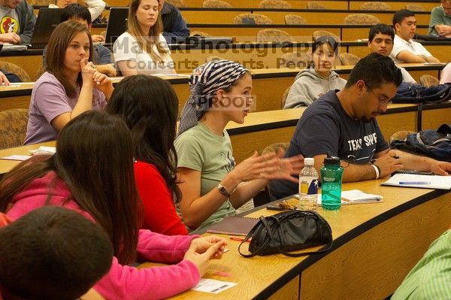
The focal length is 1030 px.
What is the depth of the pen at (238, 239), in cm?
323.8
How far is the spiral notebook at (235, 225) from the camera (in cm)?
341.4
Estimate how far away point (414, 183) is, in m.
4.376
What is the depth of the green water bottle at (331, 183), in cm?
376.7
